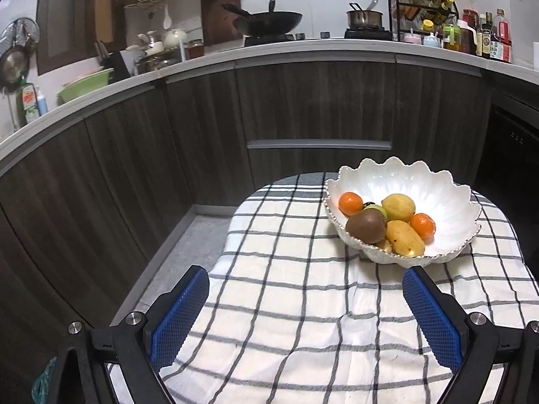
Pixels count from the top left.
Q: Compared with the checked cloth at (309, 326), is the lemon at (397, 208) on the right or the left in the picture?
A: right
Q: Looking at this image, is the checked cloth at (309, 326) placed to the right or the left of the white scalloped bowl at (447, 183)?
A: left
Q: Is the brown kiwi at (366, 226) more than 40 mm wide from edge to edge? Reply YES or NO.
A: YES
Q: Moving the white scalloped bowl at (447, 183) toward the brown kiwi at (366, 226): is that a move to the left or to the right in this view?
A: left
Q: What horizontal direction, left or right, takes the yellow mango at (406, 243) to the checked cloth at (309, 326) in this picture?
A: left
